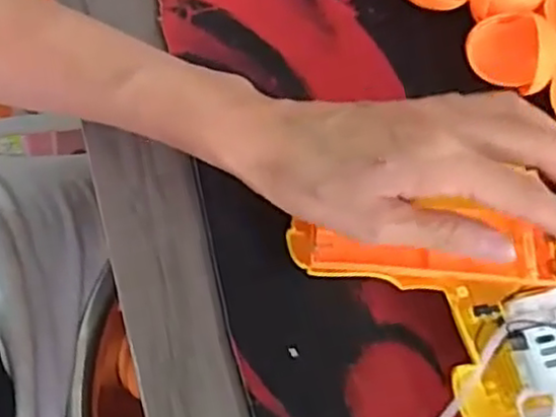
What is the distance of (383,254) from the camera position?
33.9 cm

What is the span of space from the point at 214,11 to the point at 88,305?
237mm

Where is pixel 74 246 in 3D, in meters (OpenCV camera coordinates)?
(-0.147, 0.028, 0.486)

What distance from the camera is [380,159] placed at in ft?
0.981

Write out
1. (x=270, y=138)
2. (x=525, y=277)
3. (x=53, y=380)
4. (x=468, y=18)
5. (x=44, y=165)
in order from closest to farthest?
1. (x=270, y=138)
2. (x=525, y=277)
3. (x=468, y=18)
4. (x=53, y=380)
5. (x=44, y=165)

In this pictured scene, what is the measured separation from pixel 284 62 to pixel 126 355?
28.1 centimetres

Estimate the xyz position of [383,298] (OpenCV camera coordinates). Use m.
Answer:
(0.050, 0.044, 0.363)

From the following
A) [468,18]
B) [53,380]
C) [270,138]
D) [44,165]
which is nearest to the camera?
[270,138]

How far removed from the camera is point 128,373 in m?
0.548

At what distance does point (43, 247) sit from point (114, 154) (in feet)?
0.529

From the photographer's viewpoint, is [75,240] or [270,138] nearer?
[270,138]

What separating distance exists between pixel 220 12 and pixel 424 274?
177mm

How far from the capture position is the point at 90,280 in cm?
49.4

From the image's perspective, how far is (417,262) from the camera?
34.0 centimetres

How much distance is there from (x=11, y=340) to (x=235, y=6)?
0.248m

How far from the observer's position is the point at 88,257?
19.35 inches

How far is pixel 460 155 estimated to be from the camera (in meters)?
0.300

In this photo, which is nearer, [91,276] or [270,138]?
[270,138]

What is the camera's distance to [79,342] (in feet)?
1.594

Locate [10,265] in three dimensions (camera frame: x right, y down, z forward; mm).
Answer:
(-179, 39, 442)

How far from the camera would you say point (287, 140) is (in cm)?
30.1

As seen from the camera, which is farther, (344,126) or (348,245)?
(348,245)

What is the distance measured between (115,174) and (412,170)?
145mm
